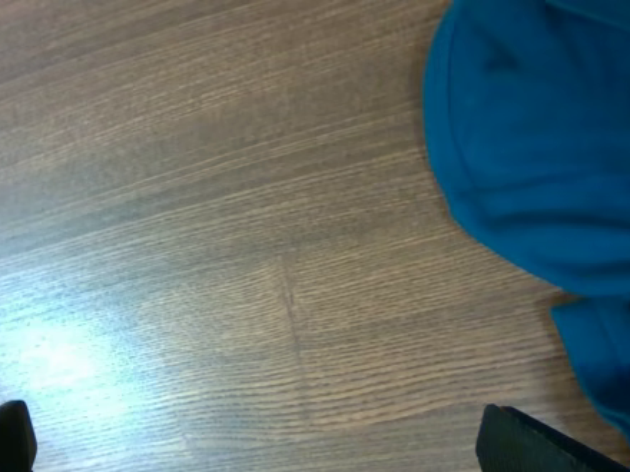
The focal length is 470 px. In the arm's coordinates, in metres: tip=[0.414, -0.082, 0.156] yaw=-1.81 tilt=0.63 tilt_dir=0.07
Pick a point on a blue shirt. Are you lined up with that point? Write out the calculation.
Blue shirt: at (577, 85)
Where the gripper would land if it went straight down: (332, 368)
Gap right in the image ≈ 0.126 m
Gap up in the image ≈ 0.142 m
Image right, in the arm's axes = (cos(yaw), sin(yaw)) = (cos(-1.81), sin(-1.81)) = (-0.237, -0.972)
Image up, in the arm's axes = (-sin(yaw), cos(yaw)) = (0.972, -0.237)
Move = gap right × image right + gap up × image up = 0.126 × (-0.237, -0.972) + 0.142 × (0.972, -0.237) = (0.108, -0.156) m
Goal = tip + move = (0.414, -0.082) + (0.108, -0.156) = (0.522, -0.238) m
Distance to move = √(0.108² + (-0.156)²) = 0.190 m
Lined up (within 0.02 m)? 0.190 ≥ 0.02, so no
